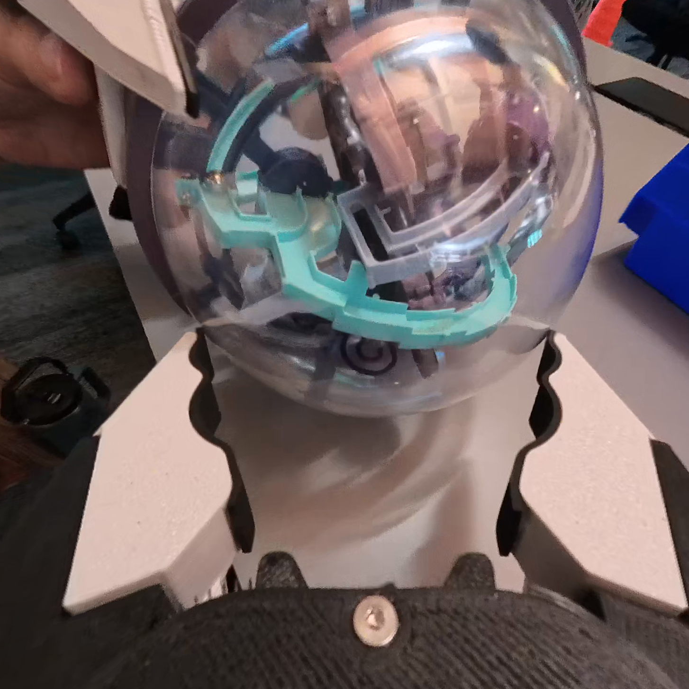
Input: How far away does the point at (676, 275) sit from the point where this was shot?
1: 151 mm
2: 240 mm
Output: 2: 240 mm
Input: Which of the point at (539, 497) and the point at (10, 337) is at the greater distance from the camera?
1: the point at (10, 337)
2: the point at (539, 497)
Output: 1: the point at (10, 337)
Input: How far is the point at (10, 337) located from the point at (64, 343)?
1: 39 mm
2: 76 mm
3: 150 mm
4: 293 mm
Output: 3: 150 mm
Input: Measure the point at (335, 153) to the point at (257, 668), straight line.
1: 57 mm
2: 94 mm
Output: 2: 94 mm
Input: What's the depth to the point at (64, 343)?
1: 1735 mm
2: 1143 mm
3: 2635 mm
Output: 2: 1143 mm
